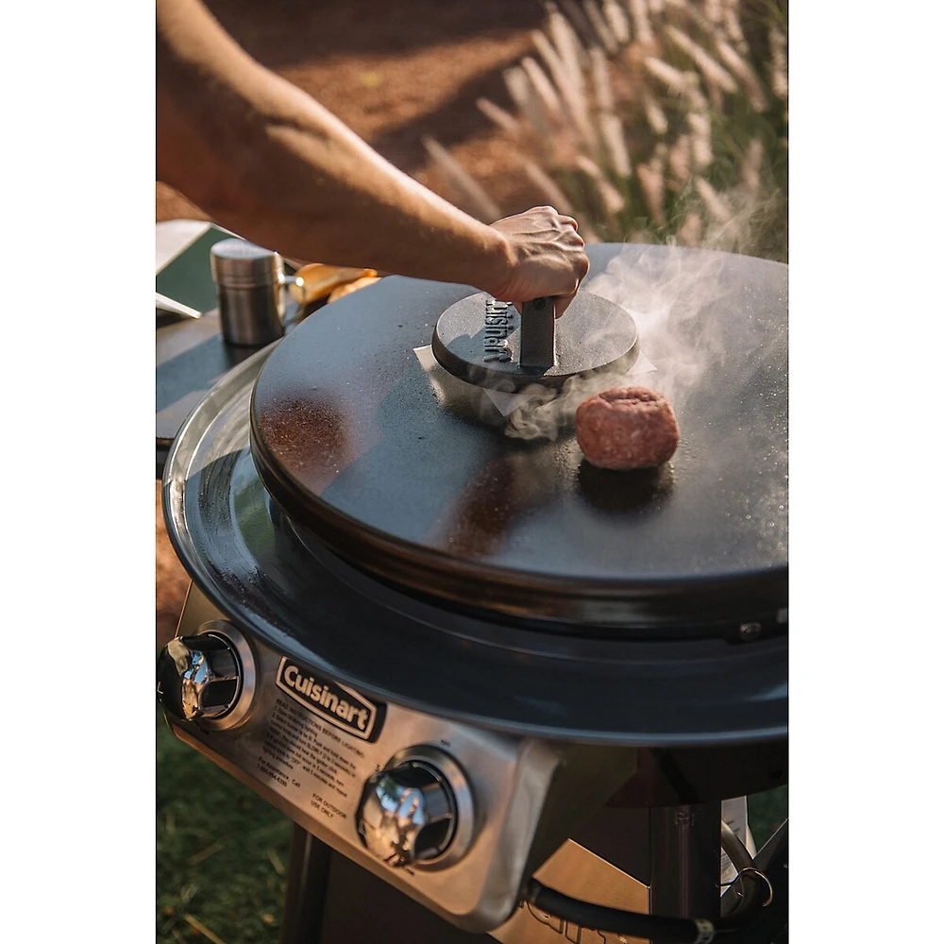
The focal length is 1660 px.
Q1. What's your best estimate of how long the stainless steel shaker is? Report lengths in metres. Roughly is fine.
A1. 0.1

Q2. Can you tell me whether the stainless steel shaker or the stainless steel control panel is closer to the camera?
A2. stainless steel control panel

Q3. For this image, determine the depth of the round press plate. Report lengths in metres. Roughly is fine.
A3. 1.3

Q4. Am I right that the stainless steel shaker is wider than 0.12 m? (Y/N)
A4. N.

